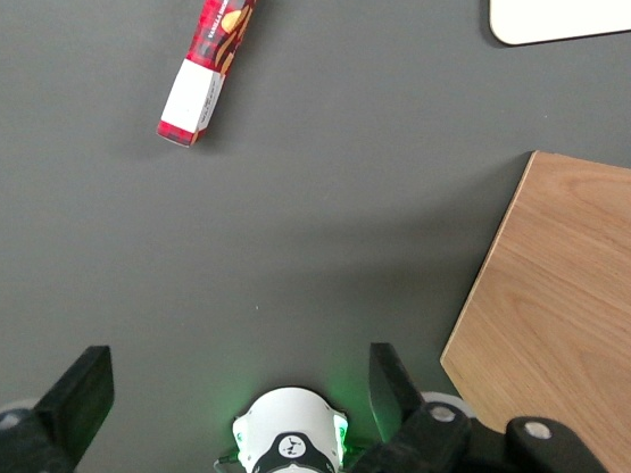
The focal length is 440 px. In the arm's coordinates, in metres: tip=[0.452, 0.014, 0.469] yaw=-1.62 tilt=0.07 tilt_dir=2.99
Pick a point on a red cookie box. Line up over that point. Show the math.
Red cookie box: at (212, 47)
Spot straight below the gripper: (262, 165)
Error right in the image ≈ -0.051 m
Error up in the image ≈ 0.144 m
Image right, in the arm's axes = (cos(yaw), sin(yaw)) = (cos(-1.62), sin(-1.62)) = (-0.049, -0.999)
Image up, in the arm's axes = (-sin(yaw), cos(yaw)) = (0.999, -0.049)
Move = error right * image right + error up * image up = -0.051 * (-0.049, -0.999) + 0.144 * (0.999, -0.049) = (0.146, 0.044) m
Target = tip + move = (0.452, 0.014) + (0.146, 0.044) = (0.598, 0.058) m
Length of the move = sqrt(0.146^2 + 0.044^2) = 0.152 m
Lined up to begin with (within 0.02 m)? 0.152 >= 0.02, so no
